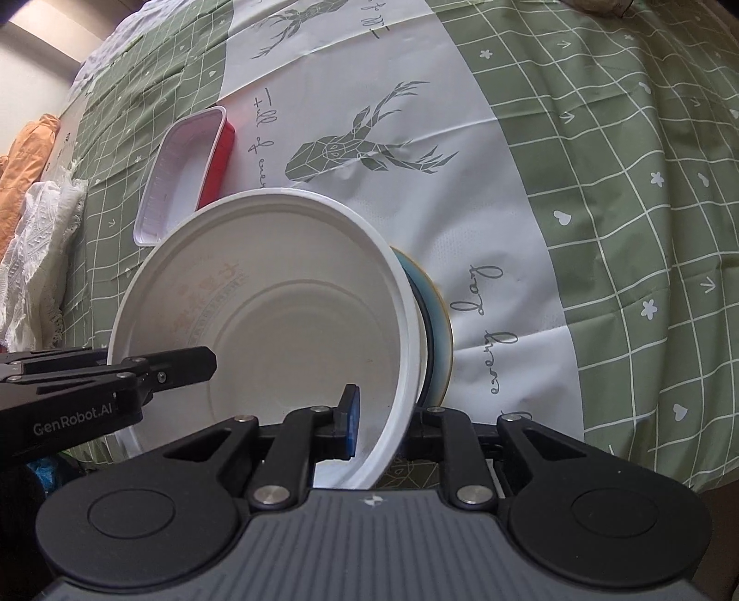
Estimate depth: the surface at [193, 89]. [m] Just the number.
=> 0.40
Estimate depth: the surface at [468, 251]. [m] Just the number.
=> 0.26
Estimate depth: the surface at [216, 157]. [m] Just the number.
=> 0.32
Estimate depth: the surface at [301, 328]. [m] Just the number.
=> 0.17
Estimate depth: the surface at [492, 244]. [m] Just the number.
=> 0.25
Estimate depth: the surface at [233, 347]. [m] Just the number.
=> 0.17
